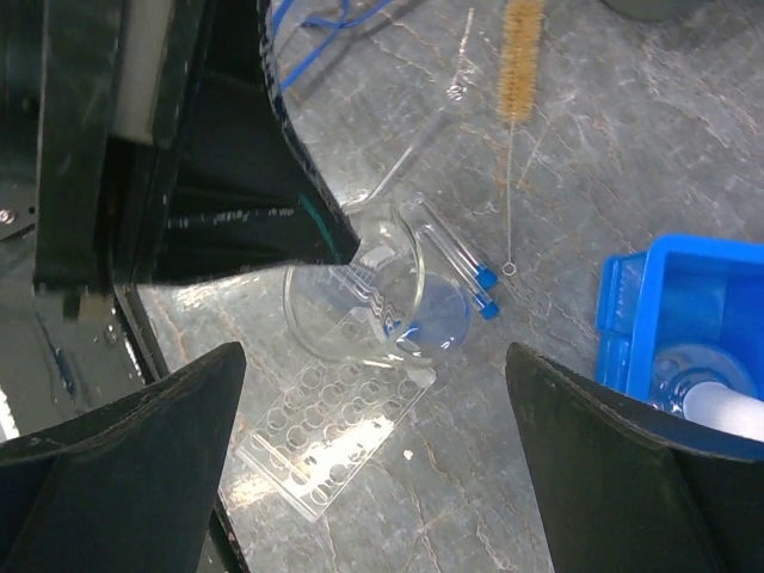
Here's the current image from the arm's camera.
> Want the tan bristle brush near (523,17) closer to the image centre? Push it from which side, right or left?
Right.
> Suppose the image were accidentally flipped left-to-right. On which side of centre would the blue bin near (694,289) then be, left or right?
Left.
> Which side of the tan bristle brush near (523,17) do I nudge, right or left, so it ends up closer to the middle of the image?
Right.
